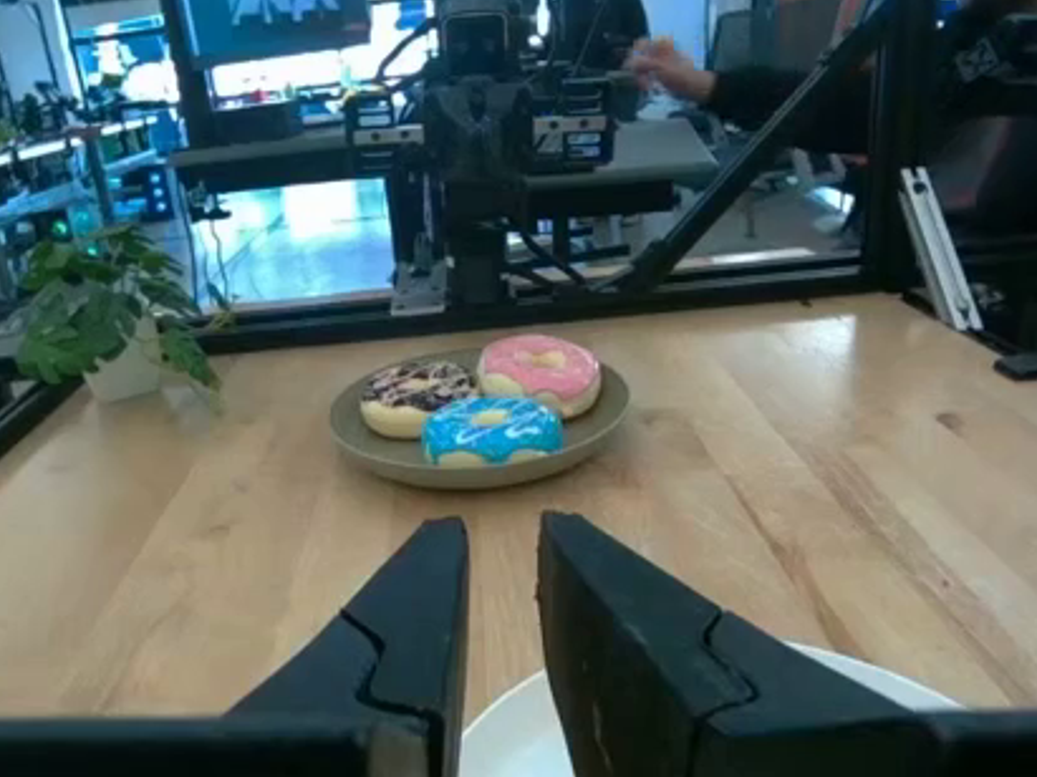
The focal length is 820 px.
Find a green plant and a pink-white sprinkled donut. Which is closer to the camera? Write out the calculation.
Green plant: at (99, 278), depth ~ 62.1 cm
Pink-white sprinkled donut: at (543, 369), depth ~ 51.0 cm
Comparison: 51.0 < 62.1
Closer: pink-white sprinkled donut
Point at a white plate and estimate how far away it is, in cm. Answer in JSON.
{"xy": [515, 775], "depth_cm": 27.1}
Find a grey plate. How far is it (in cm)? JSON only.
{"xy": [392, 457], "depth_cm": 49.1}
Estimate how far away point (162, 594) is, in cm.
39.7
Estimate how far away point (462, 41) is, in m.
0.56
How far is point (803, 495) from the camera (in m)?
0.41
